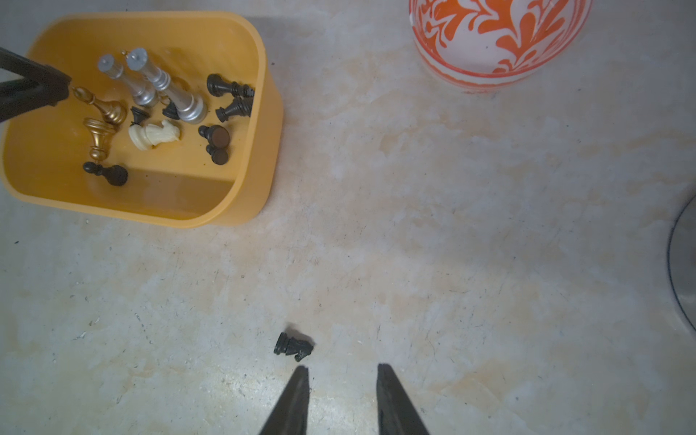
### Are my fingertips within 8 inches of the orange-and-white patterned bowl located at (x=484, y=42)? Write 1 for yes and 0 for no.
0

### offset fingertips→the small black pawn located at (x=114, y=173), gripper frame, all three axes
9.6 inches left, 0.9 inches up and 7.5 inches forward

